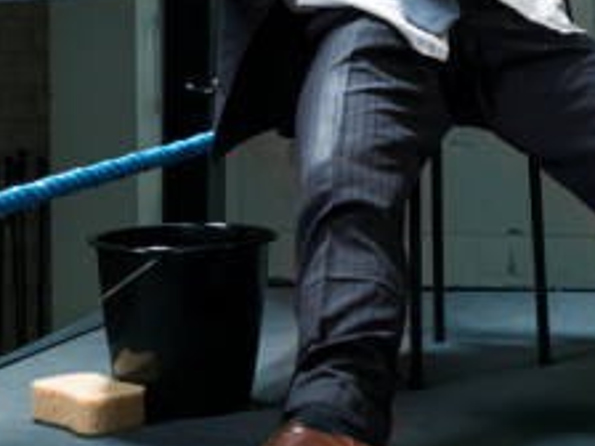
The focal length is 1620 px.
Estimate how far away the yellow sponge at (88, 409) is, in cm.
218.4
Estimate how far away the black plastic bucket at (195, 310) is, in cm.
223.4
